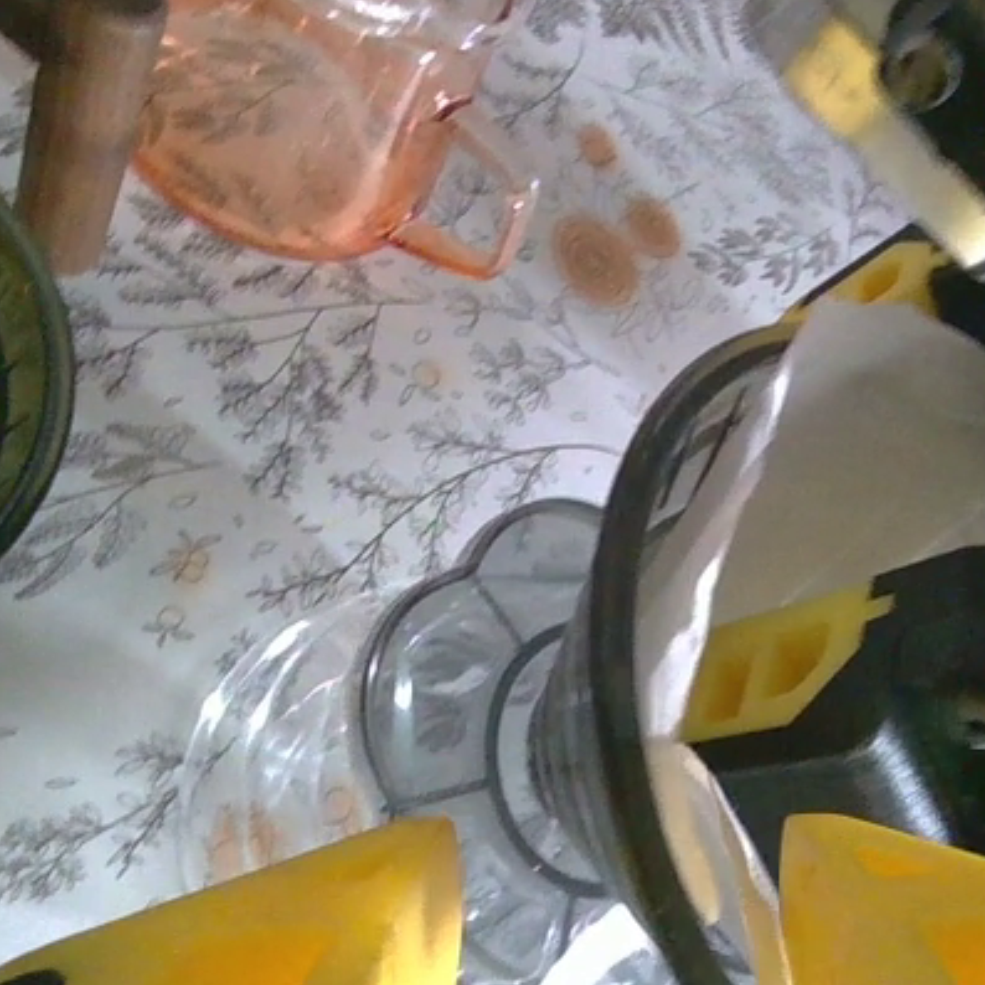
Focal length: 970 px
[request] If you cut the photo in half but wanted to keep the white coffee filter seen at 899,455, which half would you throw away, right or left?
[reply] Left.
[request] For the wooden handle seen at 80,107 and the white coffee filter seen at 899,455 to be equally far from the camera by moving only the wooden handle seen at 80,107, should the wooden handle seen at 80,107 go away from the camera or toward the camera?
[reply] Toward the camera.
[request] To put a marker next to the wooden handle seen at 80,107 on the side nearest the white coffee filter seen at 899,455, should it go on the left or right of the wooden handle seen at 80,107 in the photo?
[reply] Right.
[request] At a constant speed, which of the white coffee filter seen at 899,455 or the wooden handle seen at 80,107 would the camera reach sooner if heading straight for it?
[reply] The white coffee filter.
